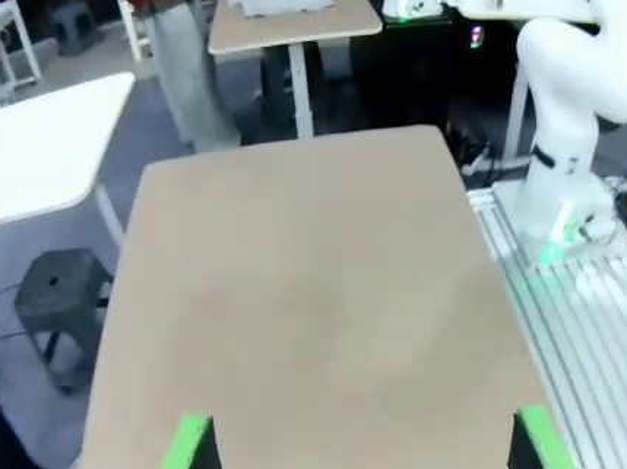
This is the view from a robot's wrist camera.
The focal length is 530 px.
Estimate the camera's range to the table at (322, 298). 75.0 cm
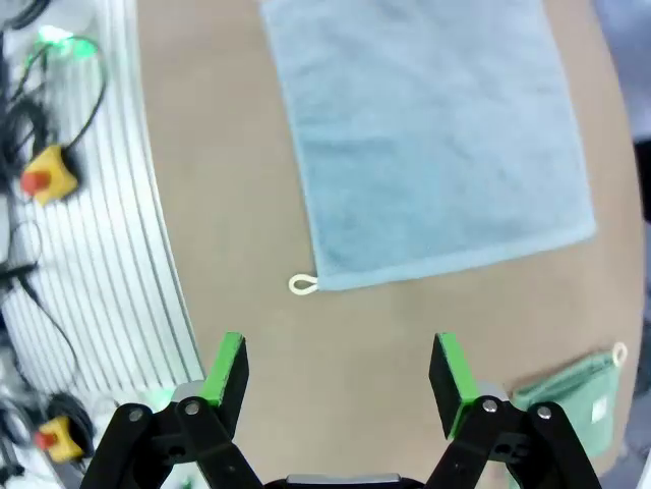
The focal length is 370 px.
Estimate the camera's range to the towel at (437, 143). 36.2 cm
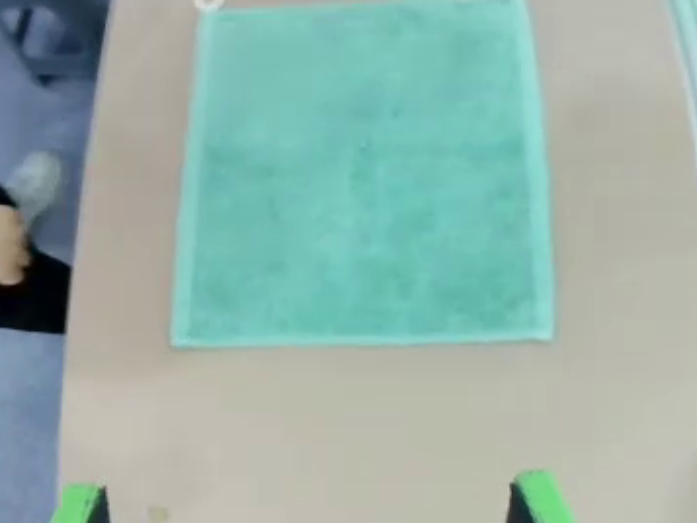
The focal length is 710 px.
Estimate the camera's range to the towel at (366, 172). 64.3 cm
